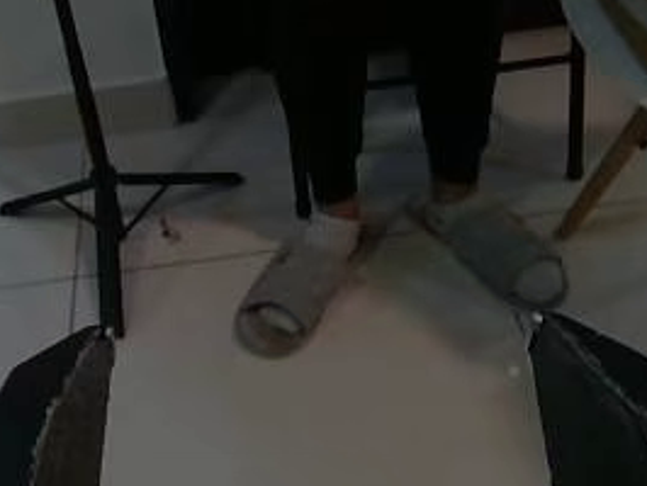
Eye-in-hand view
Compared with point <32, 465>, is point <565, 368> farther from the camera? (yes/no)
yes
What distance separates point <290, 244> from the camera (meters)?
1.29
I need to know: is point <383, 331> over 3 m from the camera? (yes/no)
no
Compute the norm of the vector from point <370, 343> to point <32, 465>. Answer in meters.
1.15
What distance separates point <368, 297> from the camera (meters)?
1.29
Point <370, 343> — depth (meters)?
1.23
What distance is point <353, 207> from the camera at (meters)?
1.30
